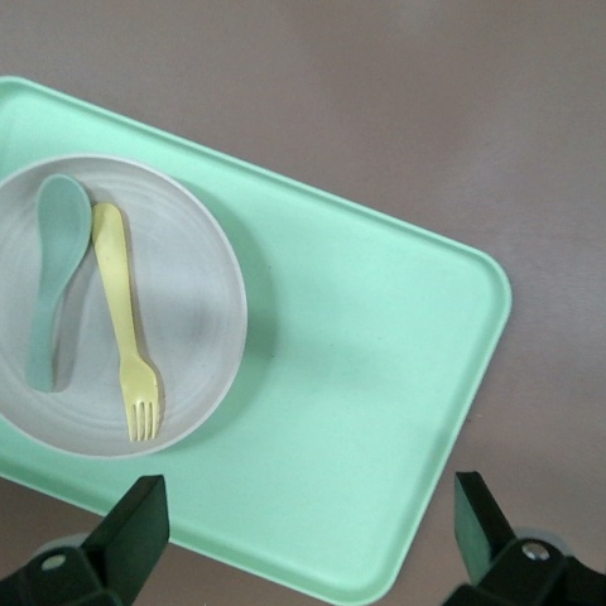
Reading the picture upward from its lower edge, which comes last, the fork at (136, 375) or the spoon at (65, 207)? The spoon
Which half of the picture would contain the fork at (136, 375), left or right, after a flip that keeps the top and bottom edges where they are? Right
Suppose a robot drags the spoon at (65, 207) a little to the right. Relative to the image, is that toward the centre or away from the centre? Toward the centre
